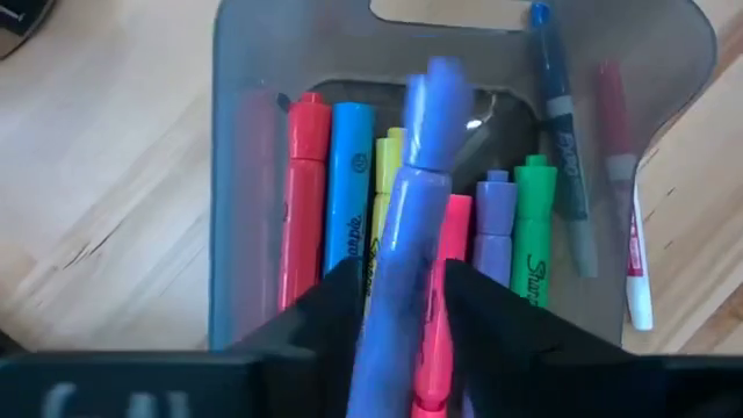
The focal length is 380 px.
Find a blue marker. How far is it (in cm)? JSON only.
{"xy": [352, 141], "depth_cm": 15.2}
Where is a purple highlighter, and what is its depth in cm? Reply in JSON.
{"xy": [496, 189], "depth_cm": 15.6}
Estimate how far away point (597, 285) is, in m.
0.190
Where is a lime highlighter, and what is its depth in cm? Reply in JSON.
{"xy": [535, 175], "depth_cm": 16.2}
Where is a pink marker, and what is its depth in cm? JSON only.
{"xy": [434, 366], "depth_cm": 15.0}
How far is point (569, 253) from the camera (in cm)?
18.7
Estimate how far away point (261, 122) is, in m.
0.167
